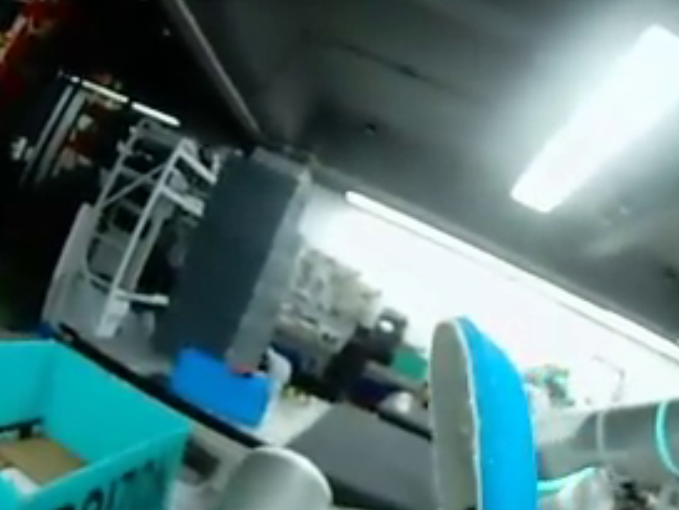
The spot at pixel (160, 282) — depth (metres)? Leave out the unit.
4.05
The spot at pixel (177, 406) or the spot at pixel (115, 498), which one's closer?
spot at pixel (115, 498)
depth from camera for the spot at pixel (434, 175)
I need it in metres. Leave out the unit.
4.88
For this image, is the spot at pixel (660, 297) less than 2 m away from the camera? (yes/no)
No
What distance is there between the spot at pixel (302, 424) and the spot at pixel (177, 406) (metres)? Leave out the unit.
0.53
Which of the spot at pixel (302, 424) and the spot at pixel (95, 476) is the camera farther from?
spot at pixel (302, 424)
Can you estimate how far the spot at pixel (660, 297) is from the spot at pixel (434, 175) (metres)? Leave out the unit.
2.42
